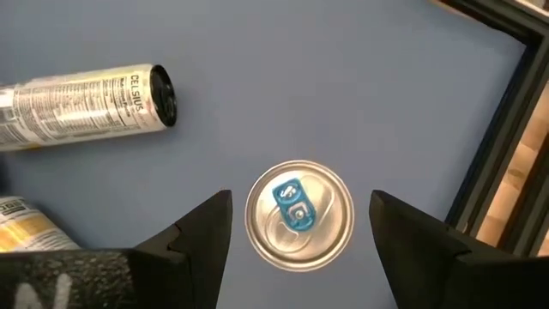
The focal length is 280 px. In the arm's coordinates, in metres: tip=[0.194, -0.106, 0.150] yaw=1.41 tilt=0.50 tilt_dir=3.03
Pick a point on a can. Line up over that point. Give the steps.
Can: at (113, 102)
Going straight down, the gripper lands at: (293, 196)
Offset right in the image ≈ -0.142 m
Offset up in the image ≈ 0.072 m
Image right, in the arm's axes = (cos(yaw), sin(yaw)) = (cos(1.41), sin(1.41)) = (0.160, 0.987)
Image up, in the arm's axes = (-sin(yaw), cos(yaw)) = (-0.987, 0.160)
Move = offset right × image right + offset up × image up = -0.142 × (0.160, 0.987) + 0.072 × (-0.987, 0.160) = (-0.094, -0.129) m
New position = tip + move = (0.194, -0.106) + (-0.094, -0.129) = (0.100, -0.235) m
Distance to move = √((-0.094)² + (-0.129)²) = 0.160 m
Already lined up (within 0.02 m)? 0.160 ≥ 0.02, so no
